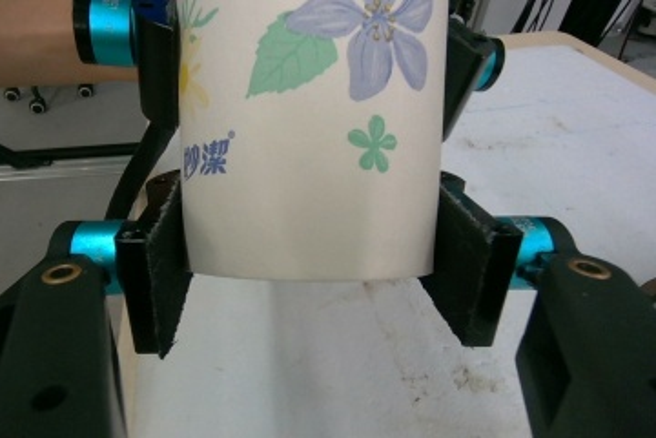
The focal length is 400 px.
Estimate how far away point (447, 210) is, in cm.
8.9
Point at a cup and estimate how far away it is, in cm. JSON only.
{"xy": [310, 84], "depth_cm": 7.4}
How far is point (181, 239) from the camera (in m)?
0.094
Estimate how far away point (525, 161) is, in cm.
33.3
